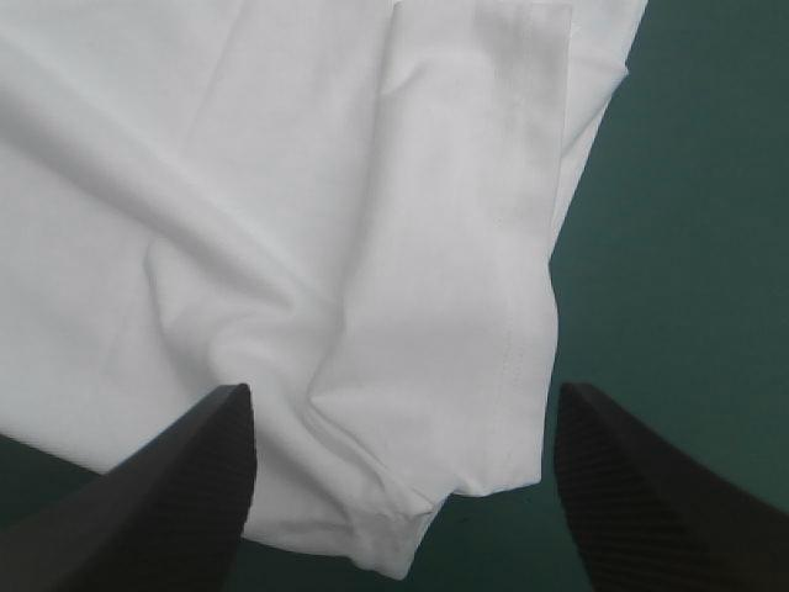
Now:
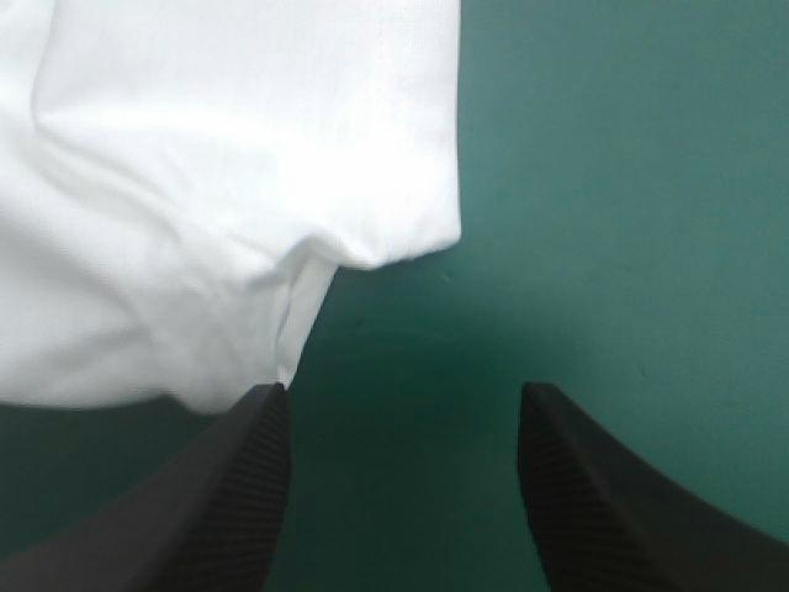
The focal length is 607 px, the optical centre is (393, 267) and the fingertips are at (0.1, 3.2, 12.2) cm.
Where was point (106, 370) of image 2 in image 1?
[316, 538]
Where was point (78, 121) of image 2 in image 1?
[332, 403]
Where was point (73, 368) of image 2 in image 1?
[296, 531]
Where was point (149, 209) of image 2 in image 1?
[367, 464]
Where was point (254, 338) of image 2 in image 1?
[408, 541]
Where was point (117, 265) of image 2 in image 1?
[345, 494]
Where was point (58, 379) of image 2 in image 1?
[284, 534]
